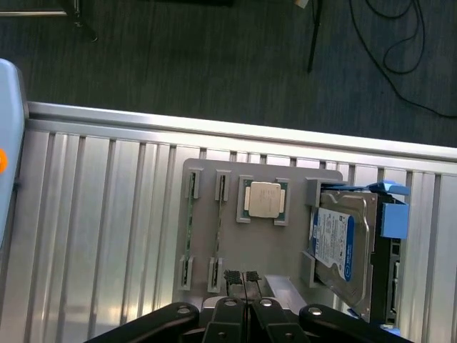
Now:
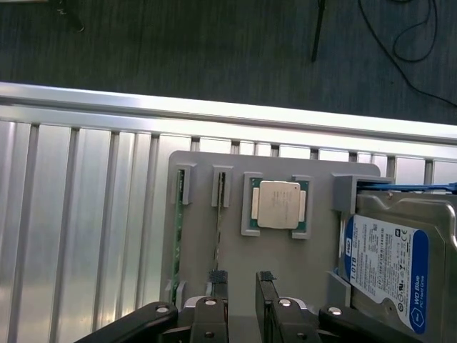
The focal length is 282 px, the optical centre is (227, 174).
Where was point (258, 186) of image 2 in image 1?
[249, 185]
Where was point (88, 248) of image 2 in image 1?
[121, 230]
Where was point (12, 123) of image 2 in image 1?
[65, 136]
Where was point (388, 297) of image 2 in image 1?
[334, 262]
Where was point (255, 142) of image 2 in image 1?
[248, 153]
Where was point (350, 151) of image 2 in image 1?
[321, 161]
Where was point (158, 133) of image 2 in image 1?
[175, 145]
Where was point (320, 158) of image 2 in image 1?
[297, 165]
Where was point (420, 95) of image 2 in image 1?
[408, 105]
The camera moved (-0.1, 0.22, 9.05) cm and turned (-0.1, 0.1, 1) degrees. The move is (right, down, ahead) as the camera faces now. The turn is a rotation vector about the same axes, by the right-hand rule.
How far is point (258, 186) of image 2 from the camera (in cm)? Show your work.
Same point in image 1: (249, 185)
Lens distortion: small
Corrected for the turn = (249, 185) rotated by (0.1, -0.1, -1) degrees = (249, 184)
Parallax in x = 249 - 258 = -9 px, too small to triangulate
Estimated depth ≈ 26.1 cm
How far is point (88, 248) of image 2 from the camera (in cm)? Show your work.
Same point in image 1: (121, 230)
Lens distortion: small
Corrected for the turn = (121, 230) rotated by (0.1, -0.1, -1) degrees = (121, 231)
Parallax in x = 121 - 88 = 33 px
Pixels from centre = 121 - 227 = -106 px
Depth = (focal length × move right - pixels from centre × move ahead) / parallax = (282 × (-0.1) - (-106) × 9.05) / 33 = (-28.2 - (-959.3)) / 33 = 931.1 / 33 = 28.2 cm
